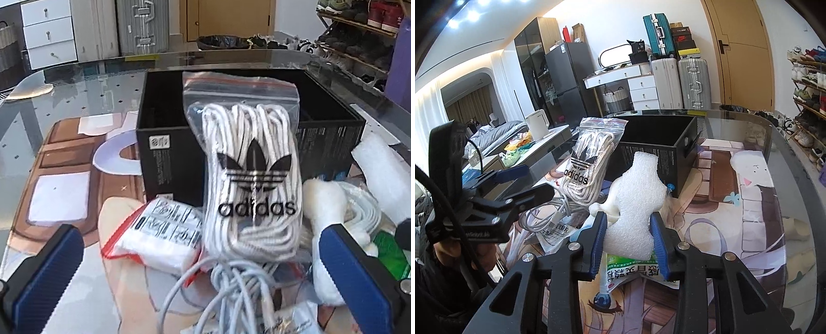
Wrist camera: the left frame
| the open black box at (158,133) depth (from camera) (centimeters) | 18 |
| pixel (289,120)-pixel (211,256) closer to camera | pixel (211,256) |
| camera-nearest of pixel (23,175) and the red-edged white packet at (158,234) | red-edged white packet at (158,234) |
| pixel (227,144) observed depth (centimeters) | 16 |
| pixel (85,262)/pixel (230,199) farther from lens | pixel (85,262) |
